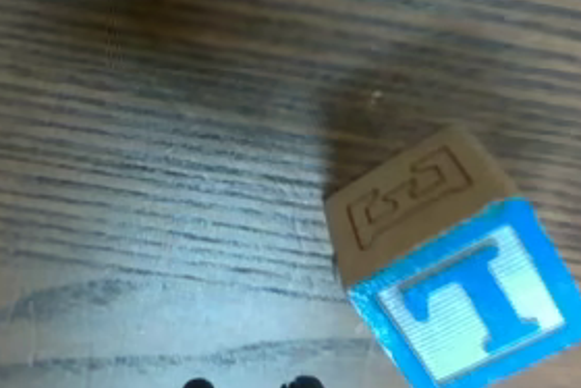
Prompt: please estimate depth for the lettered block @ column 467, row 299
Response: about 0.103 m

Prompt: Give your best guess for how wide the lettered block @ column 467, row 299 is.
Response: about 0.029 m

